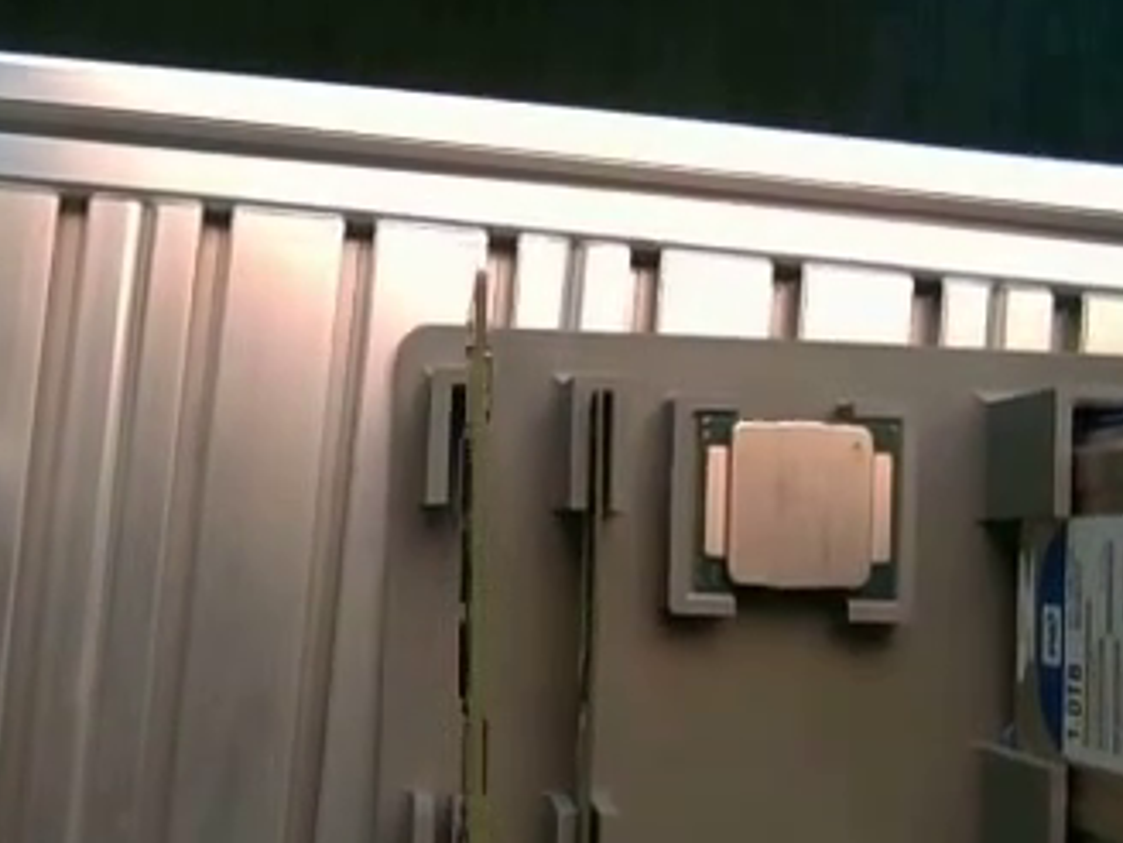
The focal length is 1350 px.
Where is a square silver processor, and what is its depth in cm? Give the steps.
Location: (796, 481)
Edges: (799, 423), (799, 587)
Apparent size = 587 − 423 = 164 px
Actual size ≈ 4.3 cm
Distance from the camera = focal length × actual size ÷ apparent size = 1350 × 4.3 ÷ 164 = 35.4 cm
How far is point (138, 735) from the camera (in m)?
0.36
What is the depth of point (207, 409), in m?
0.37
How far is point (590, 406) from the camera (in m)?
0.34
